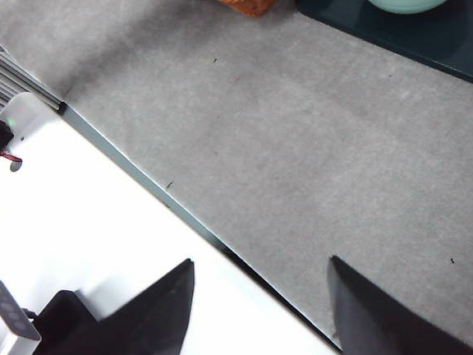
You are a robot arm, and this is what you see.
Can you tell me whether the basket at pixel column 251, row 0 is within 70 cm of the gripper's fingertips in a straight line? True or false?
true
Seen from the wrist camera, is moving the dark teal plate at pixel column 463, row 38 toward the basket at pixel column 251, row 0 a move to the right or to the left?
left
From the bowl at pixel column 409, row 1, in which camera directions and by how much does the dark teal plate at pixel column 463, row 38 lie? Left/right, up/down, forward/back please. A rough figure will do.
right: 6 cm / down: 2 cm / forward: 2 cm
